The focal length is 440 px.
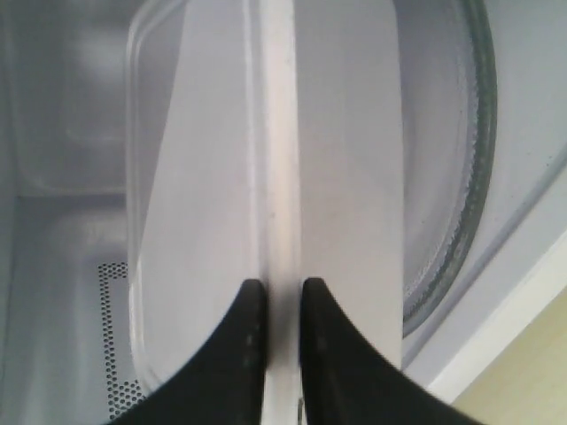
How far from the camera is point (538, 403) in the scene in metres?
0.193

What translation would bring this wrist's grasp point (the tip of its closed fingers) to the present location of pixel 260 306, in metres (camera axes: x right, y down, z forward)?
(-0.004, -0.006, -0.020)

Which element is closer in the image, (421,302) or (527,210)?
(527,210)

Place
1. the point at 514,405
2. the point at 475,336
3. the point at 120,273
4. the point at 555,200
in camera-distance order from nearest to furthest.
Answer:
1. the point at 555,200
2. the point at 475,336
3. the point at 514,405
4. the point at 120,273

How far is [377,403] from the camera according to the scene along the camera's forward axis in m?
0.064

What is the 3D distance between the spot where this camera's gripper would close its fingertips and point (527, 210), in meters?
0.089

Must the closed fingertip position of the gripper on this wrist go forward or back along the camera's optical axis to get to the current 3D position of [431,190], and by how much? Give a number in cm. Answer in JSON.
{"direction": "forward", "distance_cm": 5.5}

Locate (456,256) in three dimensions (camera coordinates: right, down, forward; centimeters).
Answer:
(6.8, 2.4, 17.0)

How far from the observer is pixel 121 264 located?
1.118 feet

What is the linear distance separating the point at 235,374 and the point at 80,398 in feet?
0.769

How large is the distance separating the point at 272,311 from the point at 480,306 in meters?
0.095

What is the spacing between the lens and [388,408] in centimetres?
6.3

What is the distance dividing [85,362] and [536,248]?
0.258 meters

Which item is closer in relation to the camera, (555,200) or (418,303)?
(555,200)

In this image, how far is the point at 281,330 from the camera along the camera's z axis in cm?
10.6

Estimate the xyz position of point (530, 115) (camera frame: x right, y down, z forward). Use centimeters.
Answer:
(8.0, -2.5, 14.3)

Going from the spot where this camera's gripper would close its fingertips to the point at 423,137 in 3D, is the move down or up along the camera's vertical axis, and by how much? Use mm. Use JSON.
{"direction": "up", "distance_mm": 55}

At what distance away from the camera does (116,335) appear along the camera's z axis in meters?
0.295

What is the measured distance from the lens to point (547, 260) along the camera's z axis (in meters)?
0.144

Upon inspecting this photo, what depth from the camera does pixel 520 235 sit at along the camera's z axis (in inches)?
5.78

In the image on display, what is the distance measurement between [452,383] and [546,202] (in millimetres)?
90

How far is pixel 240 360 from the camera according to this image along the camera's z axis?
3.06 inches

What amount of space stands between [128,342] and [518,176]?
0.838 feet

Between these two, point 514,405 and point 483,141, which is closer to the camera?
point 483,141

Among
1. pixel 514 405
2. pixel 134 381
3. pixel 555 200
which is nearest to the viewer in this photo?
pixel 555 200

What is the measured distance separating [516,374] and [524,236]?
0.093 m

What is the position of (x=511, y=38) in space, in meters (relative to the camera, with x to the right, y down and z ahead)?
(0.077, -0.052, 0.147)
